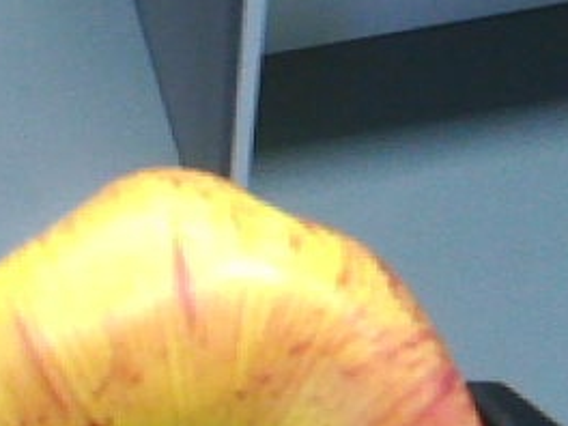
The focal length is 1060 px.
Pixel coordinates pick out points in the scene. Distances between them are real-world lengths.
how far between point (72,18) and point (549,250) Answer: Close to 70 centimetres.
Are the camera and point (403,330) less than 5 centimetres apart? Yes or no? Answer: no
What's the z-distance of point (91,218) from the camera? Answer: I'd estimate 10 centimetres.
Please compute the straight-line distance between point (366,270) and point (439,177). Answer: Somewhere around 128 centimetres.
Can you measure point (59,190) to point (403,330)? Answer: Just about 124 centimetres.
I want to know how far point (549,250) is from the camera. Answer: It's roughly 133 centimetres from the lens.
